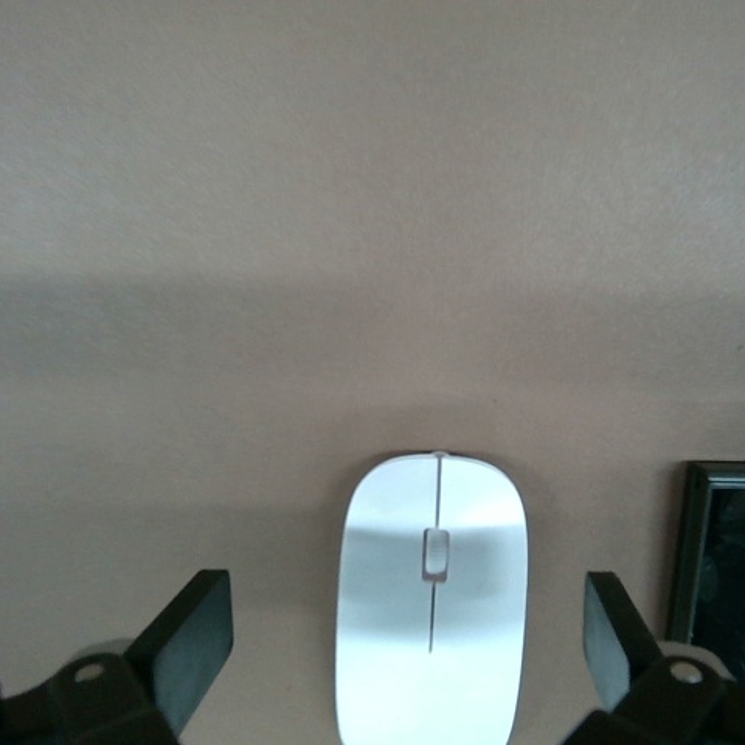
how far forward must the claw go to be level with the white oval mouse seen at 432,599 Roughly 1.0 centimetres ahead of the tips.
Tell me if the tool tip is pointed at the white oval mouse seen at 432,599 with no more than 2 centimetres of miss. yes
